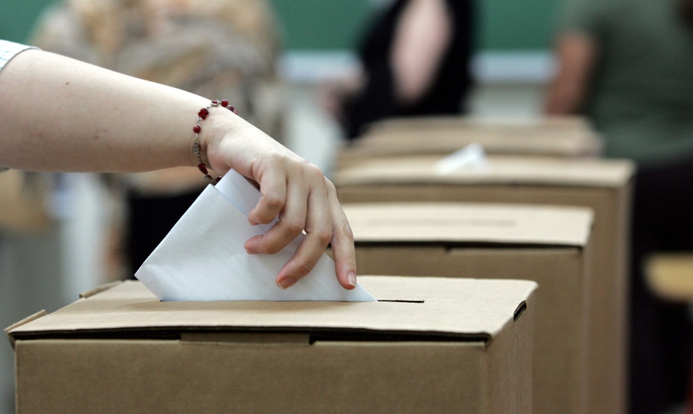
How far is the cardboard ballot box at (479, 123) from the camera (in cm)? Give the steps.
Opposite edges: (370, 125), (589, 122)
Actual size: about 29.0 cm
Size in pixels = sqrt((589 - 370)^2 + (125 - 122)^2) = 219 px
Focal length: about 3070 px
Distance = focal length * actual size / size in pixels = 3070 * 29.0 / 219 = 406.5 cm
